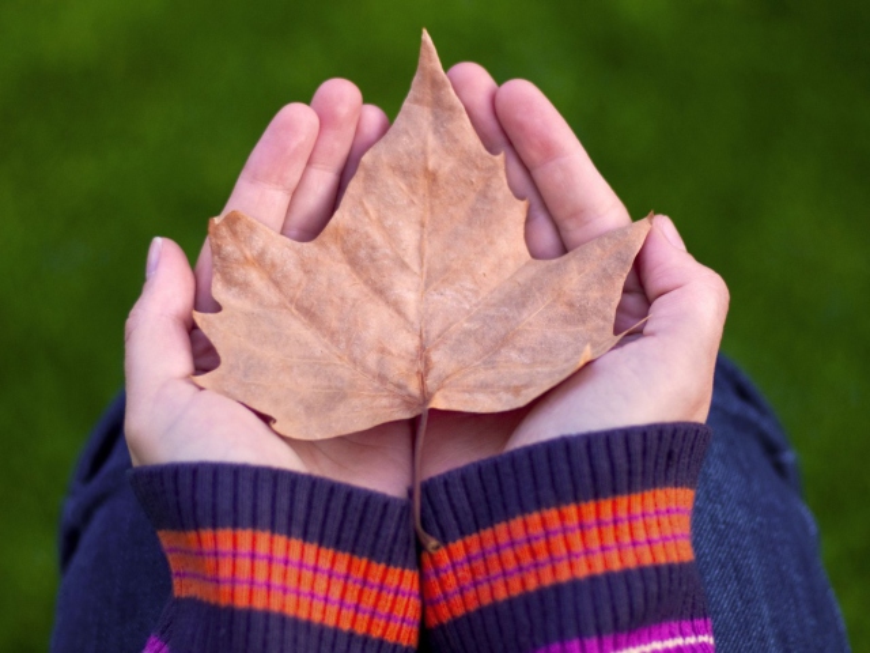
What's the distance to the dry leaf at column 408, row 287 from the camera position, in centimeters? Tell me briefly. Roughly 42.7 cm.
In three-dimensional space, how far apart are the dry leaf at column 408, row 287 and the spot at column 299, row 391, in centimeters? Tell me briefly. Around 4.7 cm, point to point.
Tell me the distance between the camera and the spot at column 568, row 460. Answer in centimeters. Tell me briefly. 39.7 cm from the camera.
